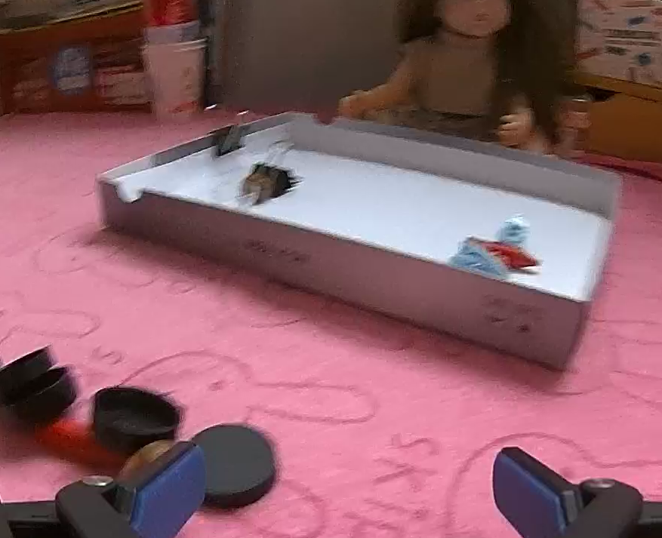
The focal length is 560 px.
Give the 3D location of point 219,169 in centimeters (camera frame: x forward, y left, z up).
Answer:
(44.2, 8.9, 8.1)

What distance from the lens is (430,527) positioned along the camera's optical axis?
16.1 centimetres

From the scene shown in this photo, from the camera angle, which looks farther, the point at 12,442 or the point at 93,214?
the point at 93,214

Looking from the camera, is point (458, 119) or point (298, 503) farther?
point (458, 119)

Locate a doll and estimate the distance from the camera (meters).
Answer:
(467,55), 0.498 meters

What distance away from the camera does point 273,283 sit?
293mm

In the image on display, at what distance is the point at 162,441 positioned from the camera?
0.172 metres

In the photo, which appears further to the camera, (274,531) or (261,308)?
(261,308)

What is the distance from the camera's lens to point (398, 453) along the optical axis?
191 mm

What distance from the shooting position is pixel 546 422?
0.666 ft

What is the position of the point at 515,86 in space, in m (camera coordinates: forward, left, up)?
(0.490, -0.171, 0.174)

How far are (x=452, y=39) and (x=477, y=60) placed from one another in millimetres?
31

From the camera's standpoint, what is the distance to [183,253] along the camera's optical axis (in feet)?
1.061

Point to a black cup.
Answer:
(135, 415)

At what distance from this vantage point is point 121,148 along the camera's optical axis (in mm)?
546

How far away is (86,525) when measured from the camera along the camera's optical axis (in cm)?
7.3

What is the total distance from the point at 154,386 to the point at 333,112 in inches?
19.05

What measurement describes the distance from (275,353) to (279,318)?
2.6 centimetres

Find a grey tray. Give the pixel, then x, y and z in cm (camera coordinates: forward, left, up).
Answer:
(331, 274), at (27.3, 0.0, -0.2)

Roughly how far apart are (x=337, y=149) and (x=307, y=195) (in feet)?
0.357
